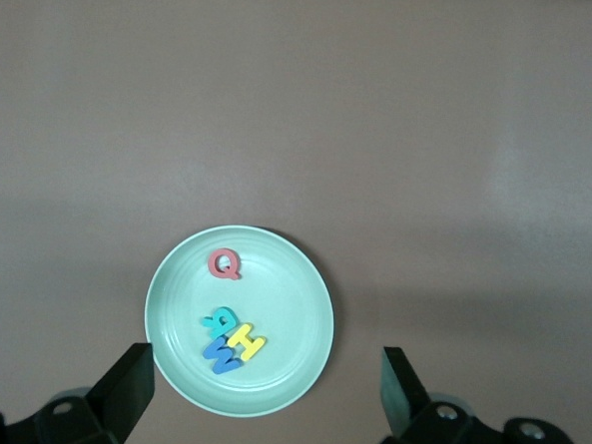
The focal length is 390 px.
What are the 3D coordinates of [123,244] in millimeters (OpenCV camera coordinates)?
(-196, 26, 437)

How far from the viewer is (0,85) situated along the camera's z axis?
449 millimetres

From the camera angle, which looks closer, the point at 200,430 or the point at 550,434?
the point at 550,434

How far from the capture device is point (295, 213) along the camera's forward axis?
1.360 feet

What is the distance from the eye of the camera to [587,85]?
0.38m

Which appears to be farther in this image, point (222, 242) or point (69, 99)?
point (69, 99)

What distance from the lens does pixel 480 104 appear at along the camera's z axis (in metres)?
0.39

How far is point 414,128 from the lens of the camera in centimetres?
39.9

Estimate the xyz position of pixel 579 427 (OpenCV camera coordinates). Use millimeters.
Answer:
(284, 206, 389)

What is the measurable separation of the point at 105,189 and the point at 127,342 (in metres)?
0.18

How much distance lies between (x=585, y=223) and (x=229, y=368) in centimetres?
39.4

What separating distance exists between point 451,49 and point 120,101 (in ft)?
1.19

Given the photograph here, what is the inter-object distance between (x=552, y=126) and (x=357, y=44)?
212 mm

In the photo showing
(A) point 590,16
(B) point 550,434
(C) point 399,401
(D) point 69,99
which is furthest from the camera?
(D) point 69,99

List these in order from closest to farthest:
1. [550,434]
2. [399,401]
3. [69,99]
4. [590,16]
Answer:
1. [550,434]
2. [399,401]
3. [590,16]
4. [69,99]

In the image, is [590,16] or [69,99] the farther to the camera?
[69,99]

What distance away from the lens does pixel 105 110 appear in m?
0.43

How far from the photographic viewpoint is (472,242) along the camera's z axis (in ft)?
1.30

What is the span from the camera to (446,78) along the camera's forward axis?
0.39m

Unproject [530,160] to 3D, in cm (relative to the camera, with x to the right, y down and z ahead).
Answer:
(23.6, -6.2, 38.7)

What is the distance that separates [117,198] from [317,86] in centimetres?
25.6

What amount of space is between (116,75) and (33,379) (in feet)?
1.21

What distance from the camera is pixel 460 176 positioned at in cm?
39.5
